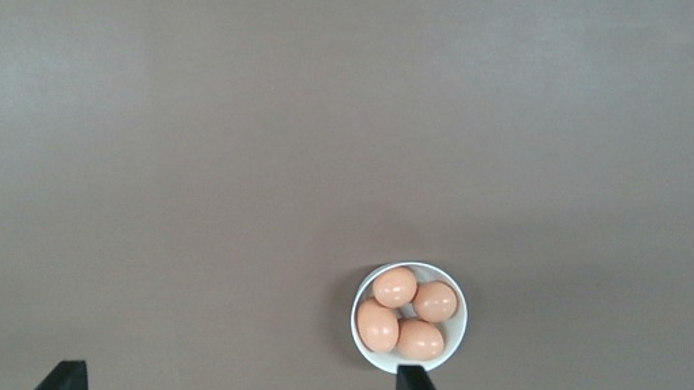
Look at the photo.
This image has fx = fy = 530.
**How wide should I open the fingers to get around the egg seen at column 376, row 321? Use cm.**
4.0 cm

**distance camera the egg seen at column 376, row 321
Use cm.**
52.4 cm

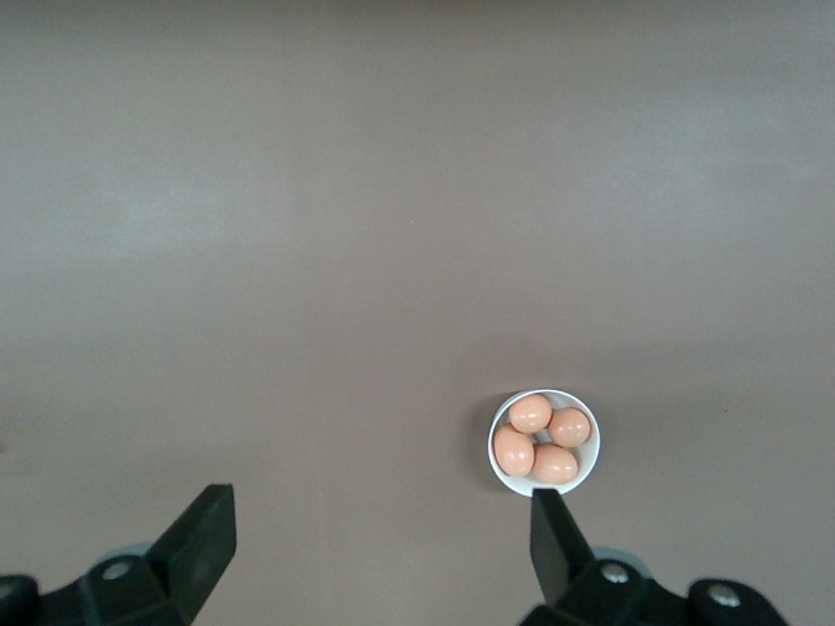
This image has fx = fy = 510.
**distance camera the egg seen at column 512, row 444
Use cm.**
52.5 cm

